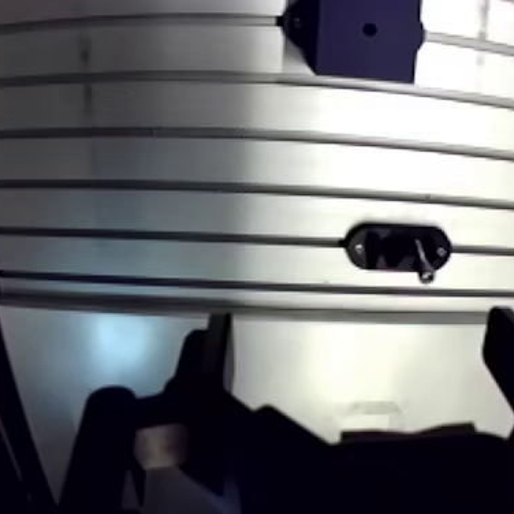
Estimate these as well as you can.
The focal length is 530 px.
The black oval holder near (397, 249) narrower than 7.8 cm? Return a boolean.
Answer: True
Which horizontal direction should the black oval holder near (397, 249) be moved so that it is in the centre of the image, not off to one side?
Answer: left
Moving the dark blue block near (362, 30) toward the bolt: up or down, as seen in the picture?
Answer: down
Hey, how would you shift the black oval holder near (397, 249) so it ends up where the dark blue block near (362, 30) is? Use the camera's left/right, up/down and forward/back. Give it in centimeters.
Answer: 5.3 to the left, 15.3 up and 14.0 back
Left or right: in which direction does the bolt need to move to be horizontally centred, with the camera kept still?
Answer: left
